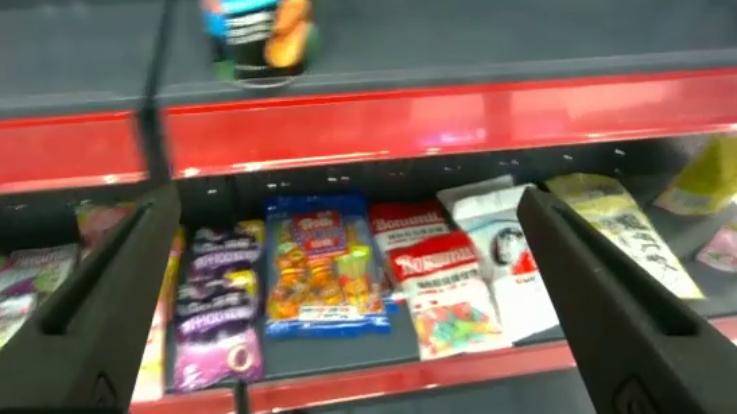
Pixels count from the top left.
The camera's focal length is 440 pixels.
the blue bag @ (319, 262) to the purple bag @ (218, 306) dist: 14.9 centimetres
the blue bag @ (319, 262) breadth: 15.9 centimetres
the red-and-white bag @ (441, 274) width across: 11.2 centimetres
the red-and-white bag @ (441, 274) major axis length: 15.9 centimetres
